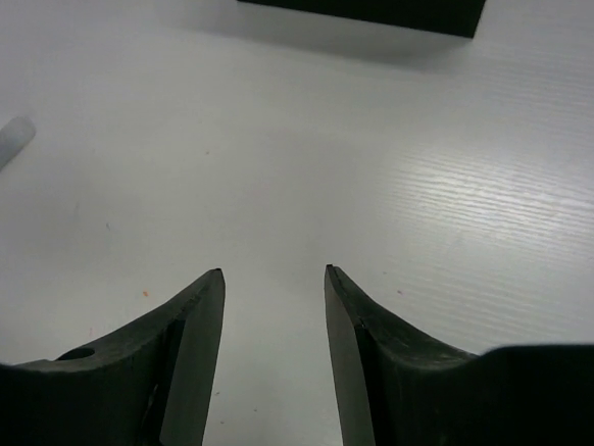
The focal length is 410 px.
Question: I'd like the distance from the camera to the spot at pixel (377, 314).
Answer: 9.8 centimetres.

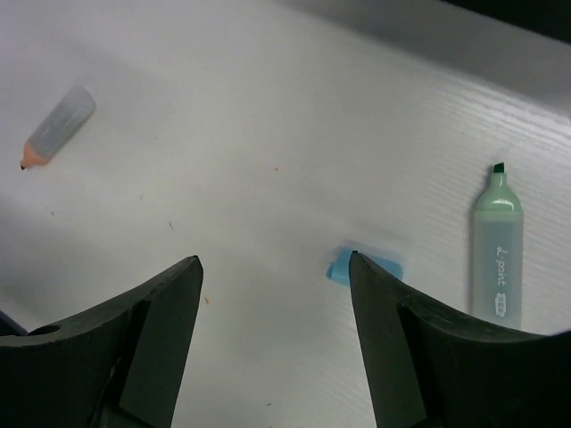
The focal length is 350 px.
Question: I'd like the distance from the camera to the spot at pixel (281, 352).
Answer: 25.6 centimetres.

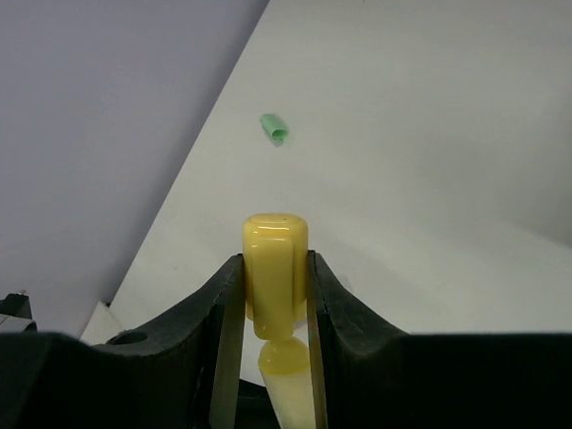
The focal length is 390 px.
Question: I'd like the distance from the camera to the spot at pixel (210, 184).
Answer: 55.9 centimetres.

